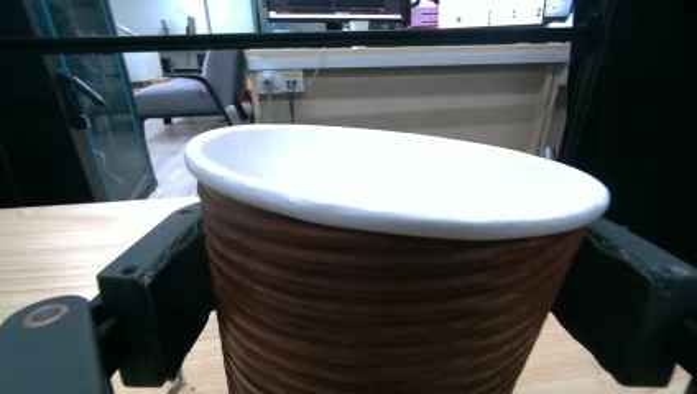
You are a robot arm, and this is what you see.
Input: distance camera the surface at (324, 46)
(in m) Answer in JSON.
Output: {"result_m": 0.966}
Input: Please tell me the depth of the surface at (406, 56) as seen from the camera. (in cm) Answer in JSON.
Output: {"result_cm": 132.5}
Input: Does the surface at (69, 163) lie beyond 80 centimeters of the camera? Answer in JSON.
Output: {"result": true}
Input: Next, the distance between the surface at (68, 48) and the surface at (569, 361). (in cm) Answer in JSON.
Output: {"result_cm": 114.8}
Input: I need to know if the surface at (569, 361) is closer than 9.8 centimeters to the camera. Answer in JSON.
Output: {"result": false}
